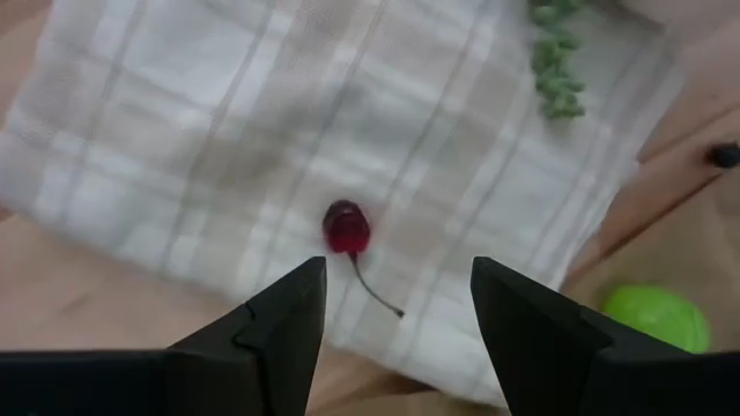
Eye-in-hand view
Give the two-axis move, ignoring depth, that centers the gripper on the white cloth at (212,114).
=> 7 cm to the left, then 4 cm up.
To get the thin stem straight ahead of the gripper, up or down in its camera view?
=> Down.
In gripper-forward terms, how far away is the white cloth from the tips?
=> Approx. 5 cm.
